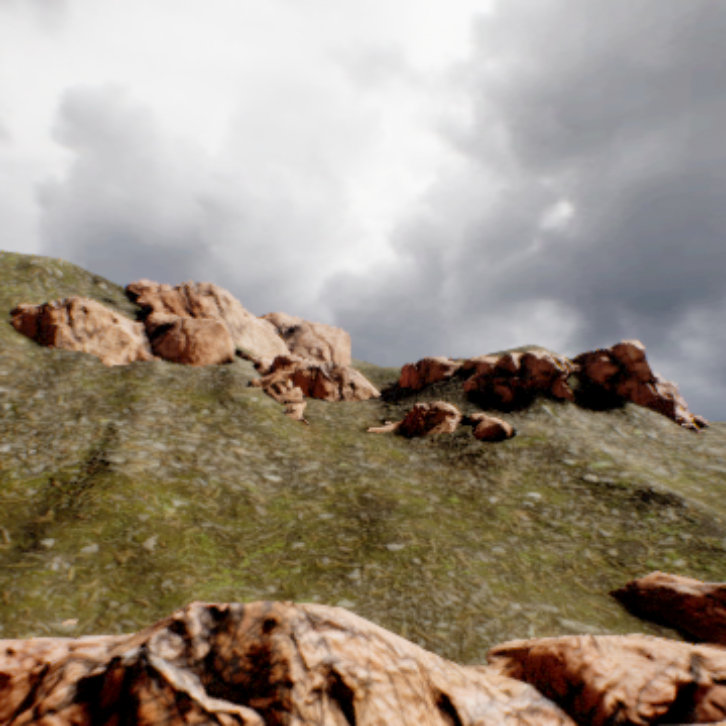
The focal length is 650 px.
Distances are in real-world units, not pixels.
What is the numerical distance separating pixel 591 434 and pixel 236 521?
118ft

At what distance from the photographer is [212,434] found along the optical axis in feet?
187

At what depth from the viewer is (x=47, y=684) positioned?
2034 cm

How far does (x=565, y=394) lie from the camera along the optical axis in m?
66.2

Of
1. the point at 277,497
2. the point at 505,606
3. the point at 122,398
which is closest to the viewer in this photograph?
the point at 505,606

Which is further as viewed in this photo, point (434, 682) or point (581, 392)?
point (581, 392)

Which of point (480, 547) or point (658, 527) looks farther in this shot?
point (658, 527)

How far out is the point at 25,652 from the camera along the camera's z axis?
22144 mm

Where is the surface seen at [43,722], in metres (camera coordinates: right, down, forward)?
(-9.86, 11.16, 18.76)

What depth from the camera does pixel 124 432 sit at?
5418 cm

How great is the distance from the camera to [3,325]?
74.9 meters

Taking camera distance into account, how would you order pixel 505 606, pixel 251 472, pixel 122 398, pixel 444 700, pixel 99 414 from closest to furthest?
1. pixel 444 700
2. pixel 505 606
3. pixel 251 472
4. pixel 99 414
5. pixel 122 398

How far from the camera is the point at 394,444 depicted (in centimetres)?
6139

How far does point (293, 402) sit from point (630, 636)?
1770 inches

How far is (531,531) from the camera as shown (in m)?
43.5

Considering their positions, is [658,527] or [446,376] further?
[446,376]

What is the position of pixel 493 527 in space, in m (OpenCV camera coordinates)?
(9.11, 11.66, 43.77)

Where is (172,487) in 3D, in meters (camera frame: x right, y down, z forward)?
(-13.71, 9.18, 45.91)

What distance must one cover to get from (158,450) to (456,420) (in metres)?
28.1

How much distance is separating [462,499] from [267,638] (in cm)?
2925

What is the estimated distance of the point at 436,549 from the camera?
38986mm

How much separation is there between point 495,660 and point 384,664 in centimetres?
874

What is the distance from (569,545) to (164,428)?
35.1m
